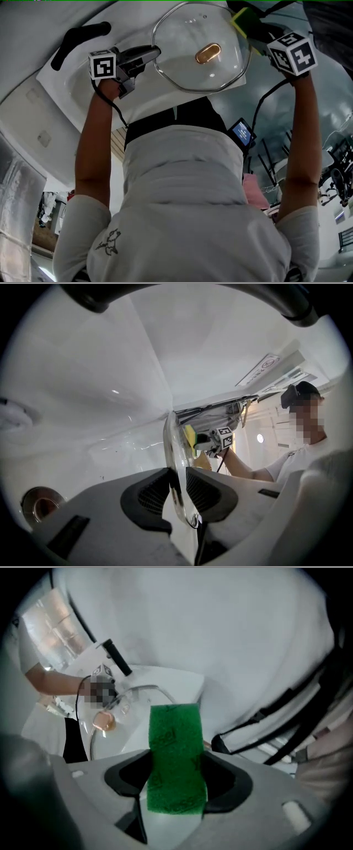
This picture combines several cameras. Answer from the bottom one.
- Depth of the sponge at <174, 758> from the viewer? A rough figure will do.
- Estimated at 10 cm.
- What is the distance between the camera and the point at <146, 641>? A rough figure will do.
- About 23 cm from the camera.
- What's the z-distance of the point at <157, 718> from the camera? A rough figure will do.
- The camera is 11 cm from the point at <157, 718>.
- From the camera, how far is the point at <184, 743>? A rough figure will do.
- Maybe 10 cm.
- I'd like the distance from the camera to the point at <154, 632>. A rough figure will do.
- Close to 18 cm.
